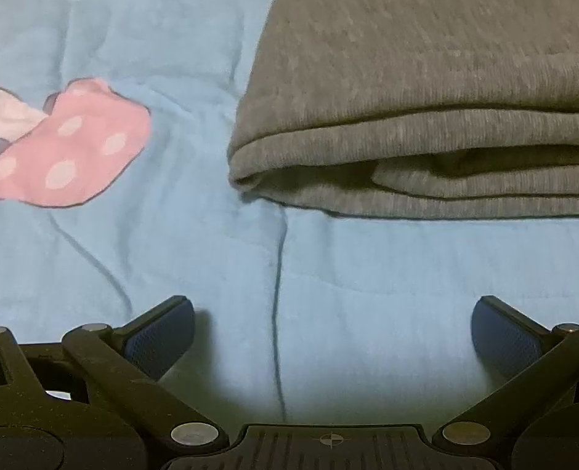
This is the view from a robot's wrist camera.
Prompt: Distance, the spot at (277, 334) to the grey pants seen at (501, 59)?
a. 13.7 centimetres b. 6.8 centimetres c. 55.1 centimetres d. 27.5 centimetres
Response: a

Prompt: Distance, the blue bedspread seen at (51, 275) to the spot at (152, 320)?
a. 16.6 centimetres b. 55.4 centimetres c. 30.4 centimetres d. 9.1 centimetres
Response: d

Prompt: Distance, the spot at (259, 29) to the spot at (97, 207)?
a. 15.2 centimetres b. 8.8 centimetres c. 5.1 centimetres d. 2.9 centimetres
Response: a

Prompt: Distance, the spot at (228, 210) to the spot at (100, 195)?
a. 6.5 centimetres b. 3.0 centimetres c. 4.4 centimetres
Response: a

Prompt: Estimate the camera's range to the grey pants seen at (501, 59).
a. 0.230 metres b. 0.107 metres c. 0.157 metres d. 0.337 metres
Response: c

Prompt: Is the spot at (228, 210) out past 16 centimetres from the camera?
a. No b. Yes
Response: b

